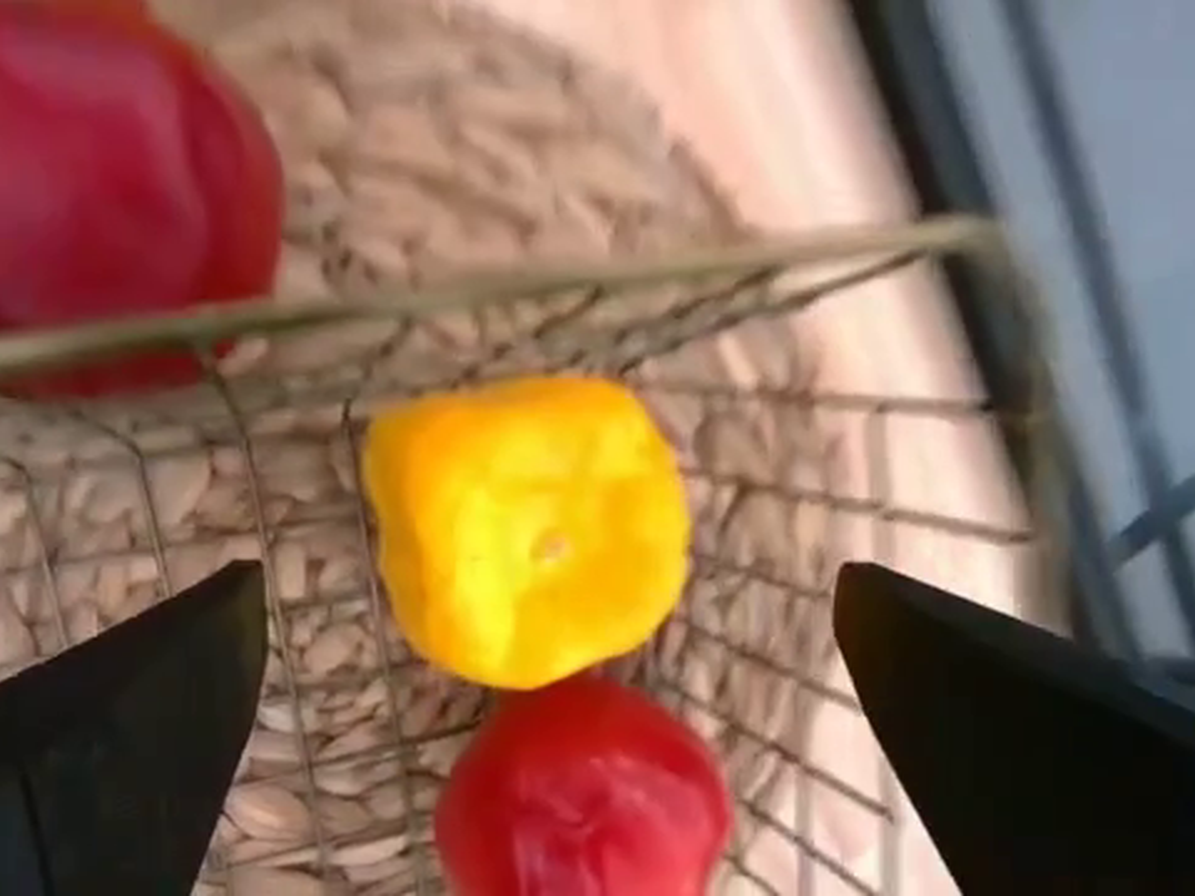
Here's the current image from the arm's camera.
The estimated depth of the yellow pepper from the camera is 175 millimetres.
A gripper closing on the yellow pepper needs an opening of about 73 millimetres.
